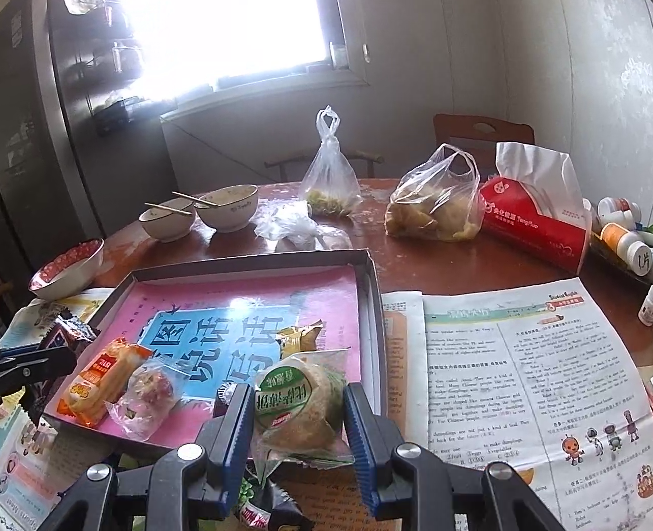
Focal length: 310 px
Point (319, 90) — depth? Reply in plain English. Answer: Point (319, 90) sits about 45.1 inches away.
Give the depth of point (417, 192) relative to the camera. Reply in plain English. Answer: I'd say 16.3 inches.
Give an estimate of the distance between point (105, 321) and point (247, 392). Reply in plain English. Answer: Estimated: 11.7 inches.
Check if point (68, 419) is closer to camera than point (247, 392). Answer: no
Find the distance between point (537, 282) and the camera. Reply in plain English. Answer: 12.6 inches, roughly.
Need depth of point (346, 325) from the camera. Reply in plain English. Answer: It's roughly 10.6 inches from the lens.
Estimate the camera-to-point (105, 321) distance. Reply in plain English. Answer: It's roughly 11.5 inches from the lens.
